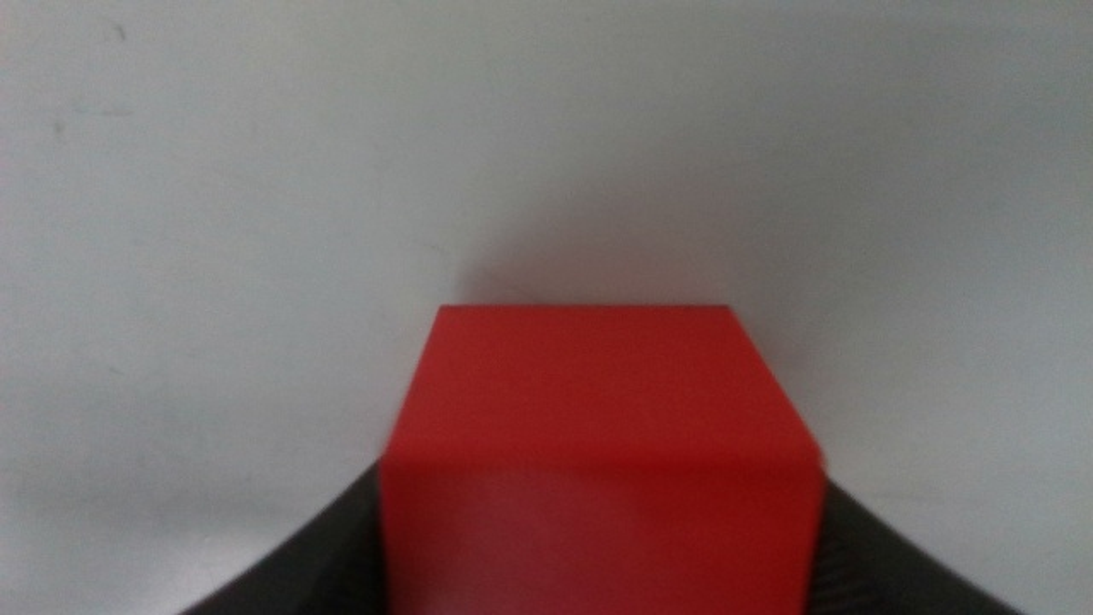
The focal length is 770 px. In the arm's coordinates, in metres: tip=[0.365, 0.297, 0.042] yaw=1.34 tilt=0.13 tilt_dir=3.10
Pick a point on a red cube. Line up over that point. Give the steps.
Red cube: at (596, 434)
Where the gripper would land: (580, 457)
Error right in the image ≈ 0.001 m
Error up in the image ≈ 0.024 m
Image right, in the arm's axes = (cos(yaw), sin(yaw)) = (cos(1.34), sin(1.34)) = (0.229, 0.973)
Image up, in the arm's axes = (-sin(yaw), cos(yaw)) = (-0.973, 0.229)
Move = error right × image right + error up × image up = 0.001 × (0.229, 0.973) + 0.024 × (-0.973, 0.229) = (-0.023, 0.006) m
Goal = tip + move = (0.365, 0.297) + (-0.023, 0.006) = (0.342, 0.303) m
Distance to move = √((-0.023)² + 0.006²) = 0.024 m
Lined up already (within 0.02 m)? 0.024 ≥ 0.02, so no
